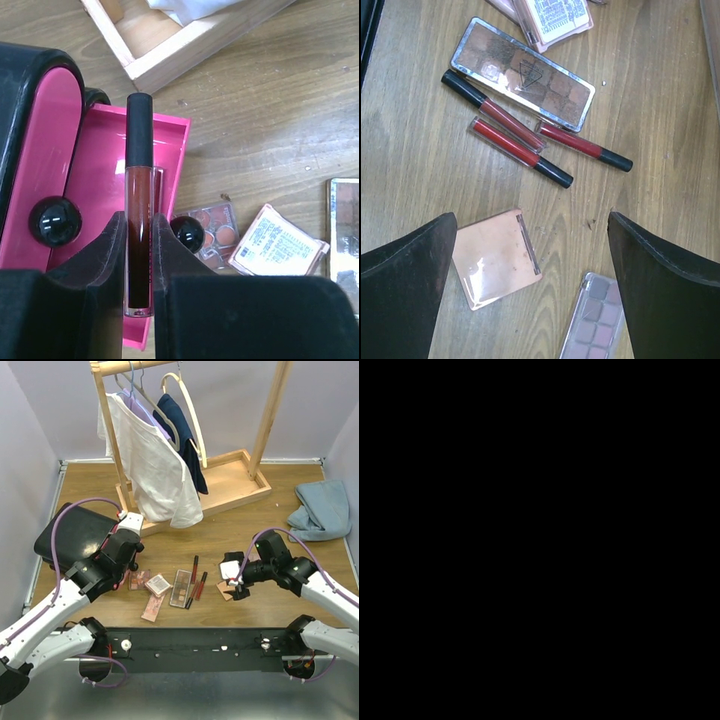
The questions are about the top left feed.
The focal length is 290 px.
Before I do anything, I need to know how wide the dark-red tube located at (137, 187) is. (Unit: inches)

0.5 inches

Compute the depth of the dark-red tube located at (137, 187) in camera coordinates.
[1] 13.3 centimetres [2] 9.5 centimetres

1

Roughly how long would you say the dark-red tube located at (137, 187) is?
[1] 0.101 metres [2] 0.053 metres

1

